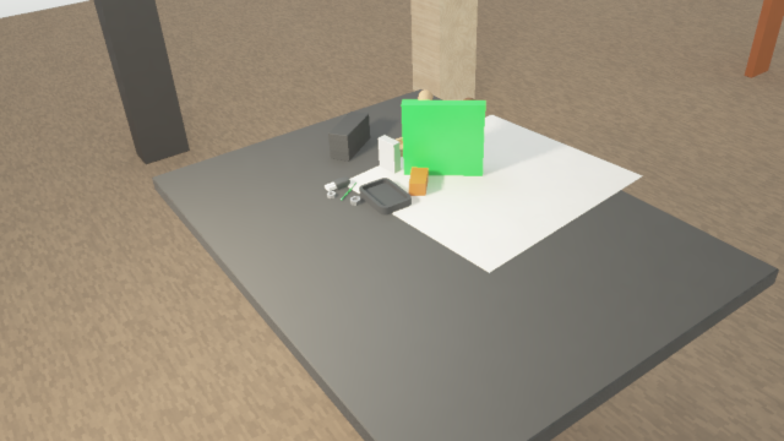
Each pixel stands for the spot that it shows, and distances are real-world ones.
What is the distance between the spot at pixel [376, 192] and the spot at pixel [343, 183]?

approx. 6.5 centimetres

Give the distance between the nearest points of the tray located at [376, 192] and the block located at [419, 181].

approx. 0.8 centimetres

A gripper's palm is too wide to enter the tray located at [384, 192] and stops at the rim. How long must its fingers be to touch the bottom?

approx. 0.8 centimetres

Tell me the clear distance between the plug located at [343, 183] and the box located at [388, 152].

approx. 7.8 centimetres

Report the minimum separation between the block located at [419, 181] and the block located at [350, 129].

approx. 13.8 centimetres

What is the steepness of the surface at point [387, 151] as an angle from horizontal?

approx. 90 degrees

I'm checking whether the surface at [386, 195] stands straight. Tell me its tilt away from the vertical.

approx. 89 degrees

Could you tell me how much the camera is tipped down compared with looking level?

approx. 34 degrees

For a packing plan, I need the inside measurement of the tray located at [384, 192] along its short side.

approx. 4.9 centimetres

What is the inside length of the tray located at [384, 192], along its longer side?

approx. 7.6 centimetres

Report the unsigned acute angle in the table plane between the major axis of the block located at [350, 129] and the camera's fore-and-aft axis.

approx. 23 degrees

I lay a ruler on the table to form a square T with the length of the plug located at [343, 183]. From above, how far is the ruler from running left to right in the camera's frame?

approx. 57 degrees

